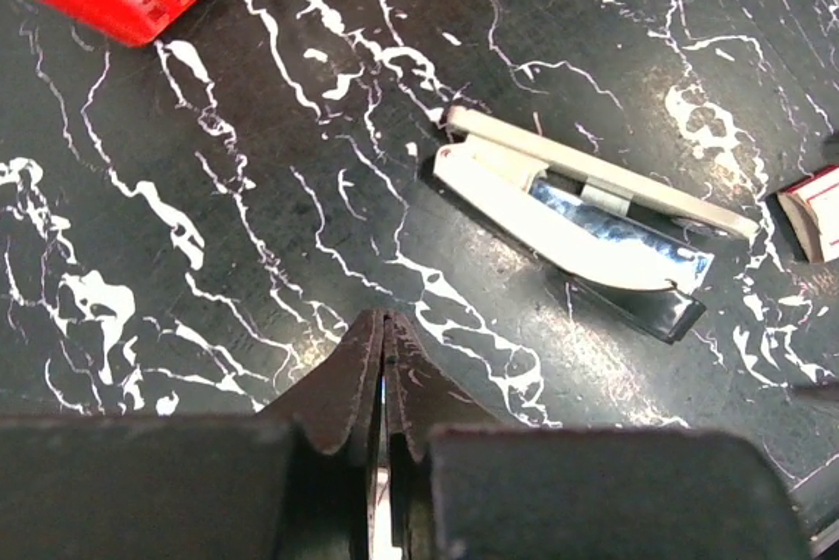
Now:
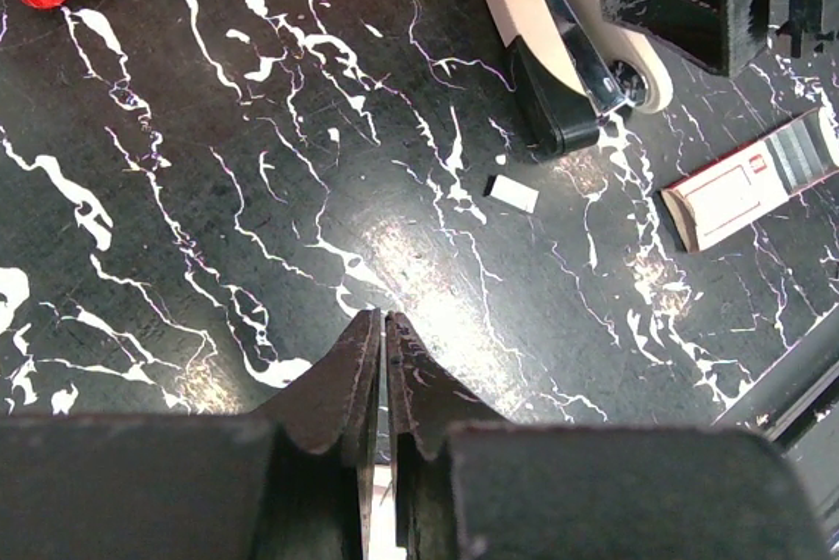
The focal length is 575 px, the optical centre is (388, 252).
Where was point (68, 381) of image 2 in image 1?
[169, 389]
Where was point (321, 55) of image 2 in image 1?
[397, 68]
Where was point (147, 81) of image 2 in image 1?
[232, 106]
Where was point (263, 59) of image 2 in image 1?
[341, 77]
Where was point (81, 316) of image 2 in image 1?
[179, 330]
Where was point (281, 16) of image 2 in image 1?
[357, 32]
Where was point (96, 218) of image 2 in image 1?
[189, 239]
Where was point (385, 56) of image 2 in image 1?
[464, 65]
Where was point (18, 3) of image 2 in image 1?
[115, 44]
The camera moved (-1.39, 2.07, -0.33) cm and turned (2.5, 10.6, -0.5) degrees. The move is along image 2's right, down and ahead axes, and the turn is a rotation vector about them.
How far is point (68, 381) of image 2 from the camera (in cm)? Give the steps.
In image 1: (169, 389)
Lens distortion: small
Without the rotation = (169, 389) rotated by (-2.5, -10.6, 0.5) degrees = (31, 428)
Parallax in y = 428 - 381 = 47 px
Pixels from centre = 428 - 252 = 176 px
Depth = (focal length * move down - pixels from centre * move ahead) / parallax = (575 * 2.07 - 176 * (-0.33)) / 47 = (1190.25 - (-58.08)) / 47 = 1248.33 / 47 = 26.6 cm
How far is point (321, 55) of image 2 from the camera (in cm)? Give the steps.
In image 1: (397, 68)
Lens distortion: small
Without the rotation = (397, 68) rotated by (-2.5, -10.6, 0.5) degrees = (292, 93)
Parallax in y = 93 - 55 = 38 px
Pixels from centre = 93 - 252 = -159 px
Depth = (focal length * move down - pixels from centre * move ahead) / parallax = (575 * 2.07 - (-159) * (-0.33)) / 38 = (1190.25 - 52.47) / 38 = 1137.78 / 38 = 29.9 cm
